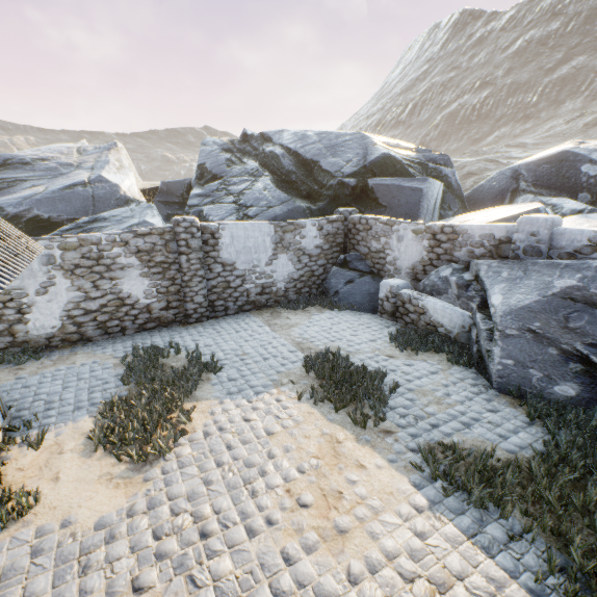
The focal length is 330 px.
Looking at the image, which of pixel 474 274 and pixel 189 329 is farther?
pixel 189 329

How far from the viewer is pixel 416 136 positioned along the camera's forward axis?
7613 cm

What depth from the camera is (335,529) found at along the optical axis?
3.95 metres

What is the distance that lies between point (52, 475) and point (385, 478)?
486cm

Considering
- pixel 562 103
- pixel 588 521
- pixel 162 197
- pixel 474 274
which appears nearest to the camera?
pixel 588 521

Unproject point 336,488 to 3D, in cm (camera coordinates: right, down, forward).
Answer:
(52, 262, 452)

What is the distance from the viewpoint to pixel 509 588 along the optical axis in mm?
3373

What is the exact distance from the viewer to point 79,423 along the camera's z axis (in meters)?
5.84

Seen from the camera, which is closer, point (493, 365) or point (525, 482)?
point (525, 482)

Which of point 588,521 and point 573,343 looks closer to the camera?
point 588,521

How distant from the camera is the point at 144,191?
68.8 feet

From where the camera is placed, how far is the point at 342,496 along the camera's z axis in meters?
4.40

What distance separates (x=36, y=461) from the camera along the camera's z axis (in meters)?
4.99

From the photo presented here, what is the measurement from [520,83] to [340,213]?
78170mm

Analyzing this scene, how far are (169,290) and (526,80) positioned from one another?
8477 centimetres

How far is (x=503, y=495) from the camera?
13.7 feet

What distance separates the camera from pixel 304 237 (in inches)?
466

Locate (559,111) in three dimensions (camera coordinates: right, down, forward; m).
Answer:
(44.22, -31.66, 59.01)

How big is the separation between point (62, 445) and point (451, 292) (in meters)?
9.04

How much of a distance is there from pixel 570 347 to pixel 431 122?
275ft

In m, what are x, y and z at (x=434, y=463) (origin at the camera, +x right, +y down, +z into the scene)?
(1.96, 2.40, 4.81)

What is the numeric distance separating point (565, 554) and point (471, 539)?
0.96 meters

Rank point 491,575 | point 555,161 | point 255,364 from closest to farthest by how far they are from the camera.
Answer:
point 491,575, point 255,364, point 555,161
